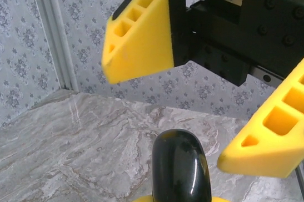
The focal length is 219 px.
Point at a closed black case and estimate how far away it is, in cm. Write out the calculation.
Location: (180, 185)
Edge pixels: (152, 193), (210, 191)
Apparent size = sqrt((210 - 152)**2 + (193 - 191)**2) = 58 px
Physical size ~ 1.9 cm
Distance = focal length * physical size / apparent size = 219 * 1.9 / 58 = 7.2 cm
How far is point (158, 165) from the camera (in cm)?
7.4
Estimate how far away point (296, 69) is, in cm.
9.2
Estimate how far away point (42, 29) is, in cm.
63.7
